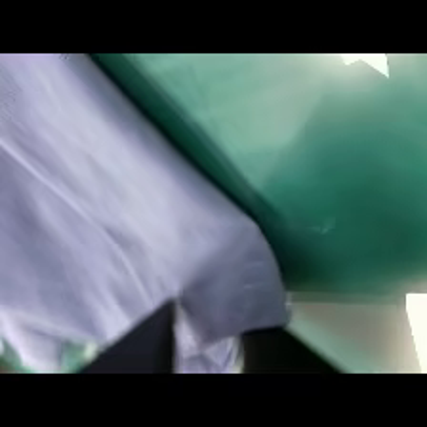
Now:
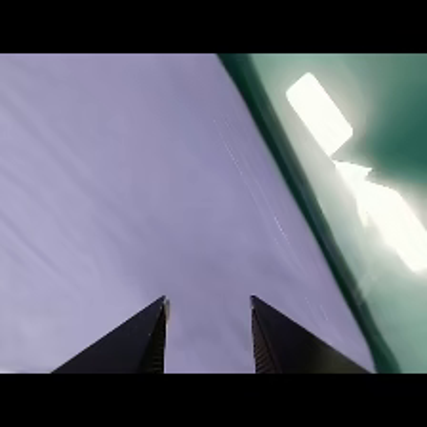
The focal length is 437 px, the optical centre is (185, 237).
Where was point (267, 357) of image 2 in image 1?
on the gripper
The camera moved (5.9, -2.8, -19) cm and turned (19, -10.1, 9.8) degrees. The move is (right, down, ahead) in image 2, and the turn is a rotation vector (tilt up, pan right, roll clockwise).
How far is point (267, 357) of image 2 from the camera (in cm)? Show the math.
In image 1: it moves with the camera, so can't triangulate
Depth by eye ~ 16.2 cm
